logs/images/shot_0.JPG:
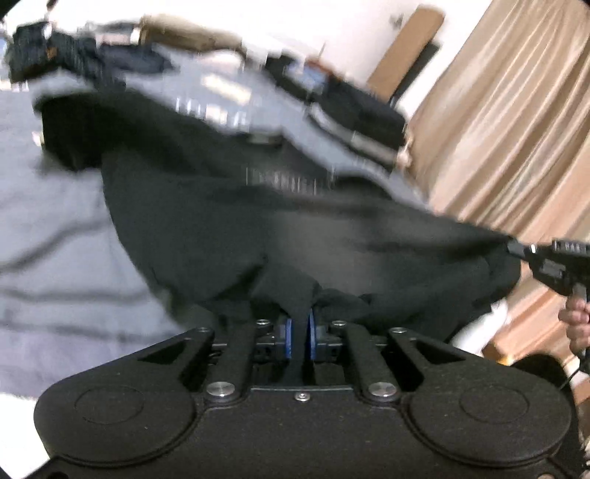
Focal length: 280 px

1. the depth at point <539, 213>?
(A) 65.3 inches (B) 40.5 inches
B
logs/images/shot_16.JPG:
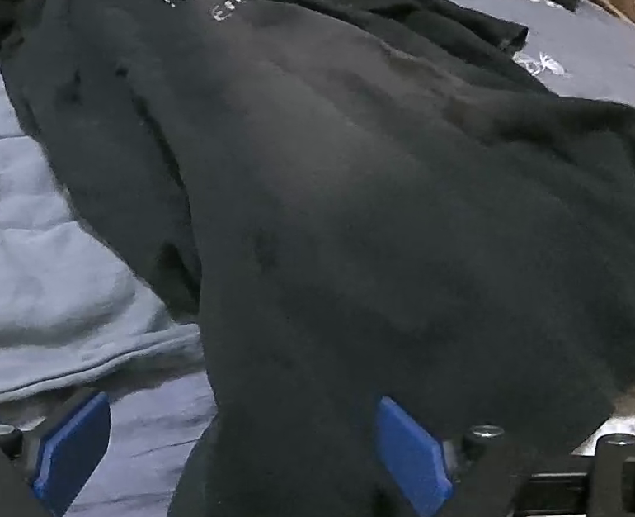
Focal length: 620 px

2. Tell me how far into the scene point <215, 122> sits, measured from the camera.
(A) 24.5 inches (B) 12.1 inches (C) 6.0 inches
B
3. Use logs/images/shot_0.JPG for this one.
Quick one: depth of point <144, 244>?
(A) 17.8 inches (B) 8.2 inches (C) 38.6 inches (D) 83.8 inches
B
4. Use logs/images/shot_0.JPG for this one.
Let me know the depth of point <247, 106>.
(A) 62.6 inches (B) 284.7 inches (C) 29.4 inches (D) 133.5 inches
C
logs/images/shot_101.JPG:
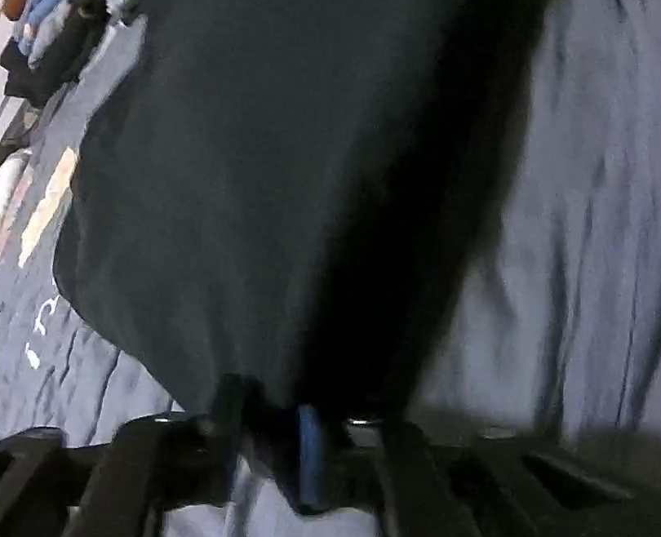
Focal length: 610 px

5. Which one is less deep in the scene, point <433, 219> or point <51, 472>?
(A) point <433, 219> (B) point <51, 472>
B
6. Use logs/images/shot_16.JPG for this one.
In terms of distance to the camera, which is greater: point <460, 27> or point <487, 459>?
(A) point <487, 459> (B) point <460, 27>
B
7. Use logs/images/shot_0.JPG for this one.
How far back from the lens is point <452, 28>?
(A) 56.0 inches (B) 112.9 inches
A
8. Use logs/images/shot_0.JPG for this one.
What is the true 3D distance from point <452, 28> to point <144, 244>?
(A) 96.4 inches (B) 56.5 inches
A
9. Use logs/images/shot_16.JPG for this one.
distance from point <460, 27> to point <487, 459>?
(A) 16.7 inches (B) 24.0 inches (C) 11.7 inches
A
